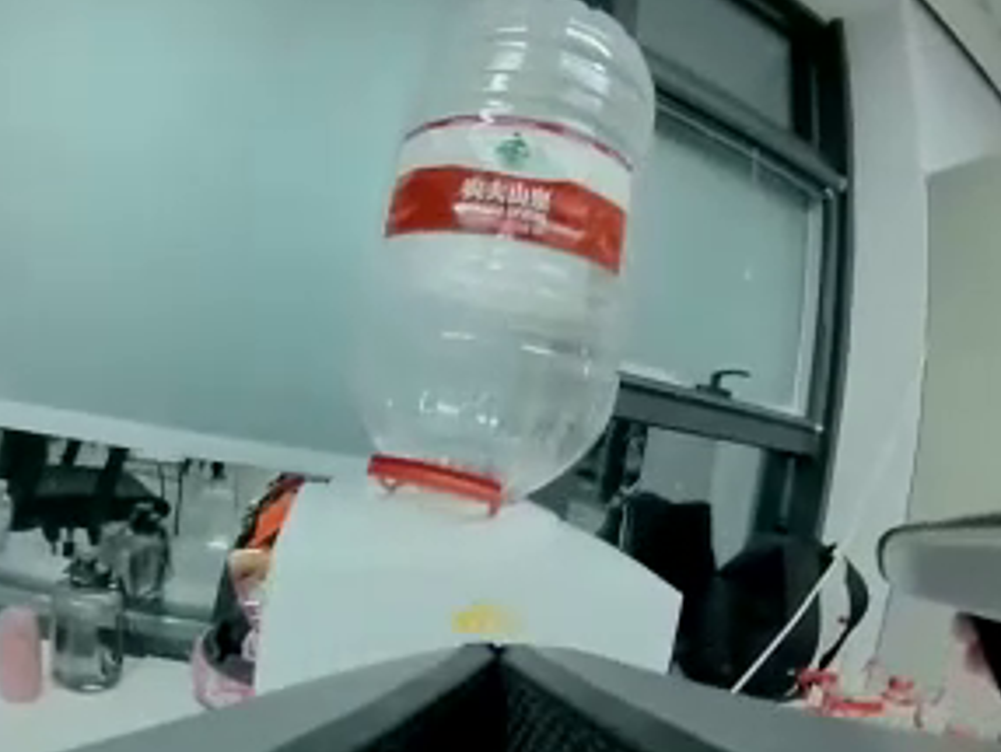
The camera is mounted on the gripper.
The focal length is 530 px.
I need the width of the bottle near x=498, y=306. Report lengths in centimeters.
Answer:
18.7
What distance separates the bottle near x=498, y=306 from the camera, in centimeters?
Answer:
37.9
